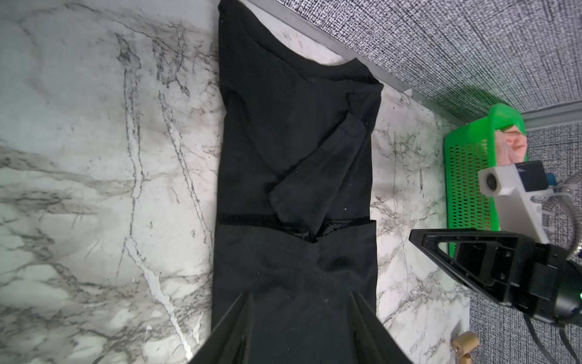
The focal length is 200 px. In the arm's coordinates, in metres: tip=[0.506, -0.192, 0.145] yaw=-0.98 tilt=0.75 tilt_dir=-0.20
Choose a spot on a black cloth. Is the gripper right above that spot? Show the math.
Black cloth: pixel (296, 235)
Going straight down, the gripper lands at: (226, 244)
Error right in the image ≈ 0.078 m
Error up in the image ≈ 0.000 m
Image right, in the arm's axes = (cos(yaw), sin(yaw)) = (cos(-0.98), sin(-0.98)) = (0.557, -0.830)
Image up, in the arm's axes = (-sin(yaw), cos(yaw)) = (0.830, 0.557)
Move = error right × image right + error up × image up = 0.078 × (0.557, -0.830) + 0.000 × (0.830, 0.557) = (0.043, -0.065) m
Goal = tip + move = (0.506, -0.192) + (0.043, -0.065) = (0.549, -0.257) m
Distance to move = √(0.043² + (-0.065)²) = 0.078 m
Lined up (within 0.02 m)? 0.078 ≥ 0.02, so no
